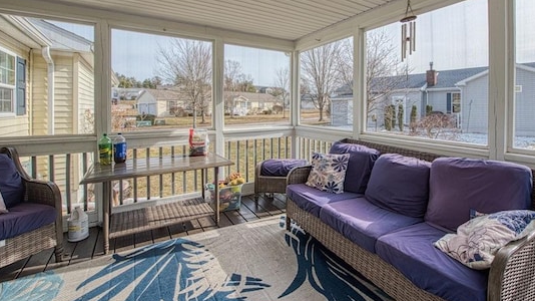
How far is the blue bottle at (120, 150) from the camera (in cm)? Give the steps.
Endpoints: (119, 132), (121, 163)
Actual size ≈ 34.8 cm
Apparent size = sqrt((121 - 119)^2 + (163 - 132)^2) = 31 px
Focal length ≈ 290 px
Depth = focal length * actual size / apparent size = 290 * 34.8 / 31 = 325.5 cm
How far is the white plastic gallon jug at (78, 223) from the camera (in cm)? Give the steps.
Endpoints: (77, 205), (78, 241)
Actual size ≈ 38.3 cm
Apparent size = sqrt((78 - 77)^2 + (241 - 205)^2) = 36 px
Depth = focal length * actual size / apparent size = 290 * 38.3 / 36 = 308.5 cm
